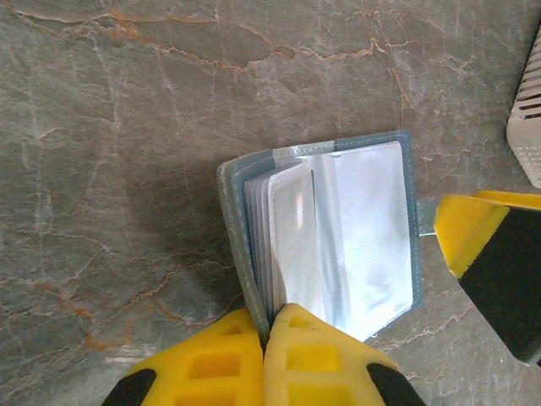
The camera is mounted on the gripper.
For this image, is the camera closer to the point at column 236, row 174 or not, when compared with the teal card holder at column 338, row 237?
yes
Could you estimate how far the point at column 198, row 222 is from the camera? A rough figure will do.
around 12 cm
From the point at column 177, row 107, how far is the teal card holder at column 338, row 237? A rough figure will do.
around 9 cm
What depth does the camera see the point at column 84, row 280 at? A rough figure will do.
around 10 cm
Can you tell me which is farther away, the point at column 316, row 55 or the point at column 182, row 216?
the point at column 316, row 55
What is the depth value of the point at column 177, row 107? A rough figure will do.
around 12 cm
